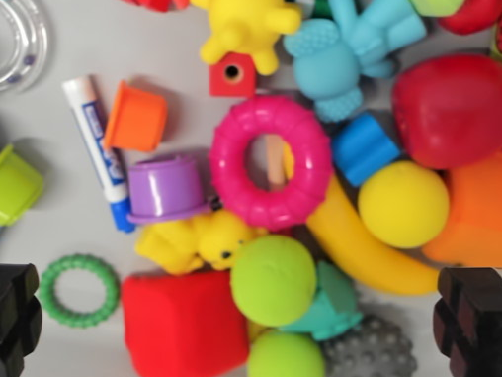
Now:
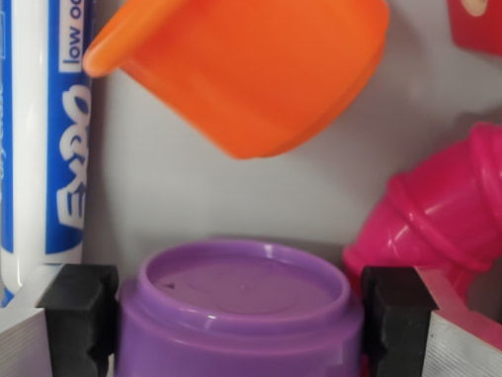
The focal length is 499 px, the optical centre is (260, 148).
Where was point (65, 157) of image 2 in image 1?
[108, 159]
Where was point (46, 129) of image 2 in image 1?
[100, 153]
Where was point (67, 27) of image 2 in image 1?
[95, 125]
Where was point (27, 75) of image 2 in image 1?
[90, 141]
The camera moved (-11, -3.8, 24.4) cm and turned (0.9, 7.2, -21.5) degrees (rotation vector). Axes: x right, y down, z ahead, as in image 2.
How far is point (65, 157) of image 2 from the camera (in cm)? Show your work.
Same point in image 1: (108, 159)
Lens distortion: small
With the camera's turn undone = (108, 159) rotated by (-0.9, -7.2, 21.5) degrees = (43, 96)
Disparity in y = 96 − 157 = -61 px
Pixels from centre = 96 − 148 = -52 px
Depth = (focal length × move down − pixels from centre × move ahead) ÷ disparity = (499 × (-3.8) − (-52) × 24.4) ÷ (-61) = (-1896.2 − (-1268.8)) ÷ (-61) = -627.4 ÷ (-61) = 10.3 cm
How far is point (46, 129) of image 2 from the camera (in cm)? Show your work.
Same point in image 1: (100, 153)
Lens distortion: small
With the camera's turn undone = (100, 153) rotated by (-0.9, -7.2, 21.5) degrees = (38, 87)
Disparity in y = 87 − 129 = -42 px
Pixels from centre = 87 − 148 = -61 px
Depth = (focal length × move down − pixels from centre × move ahead) ÷ disparity = (499 × (-3.8) − (-61) × 24.4) ÷ (-42) = (-1896.2 − (-1488.4)) ÷ (-42) = -407.8 ÷ (-42) = 9.7 cm
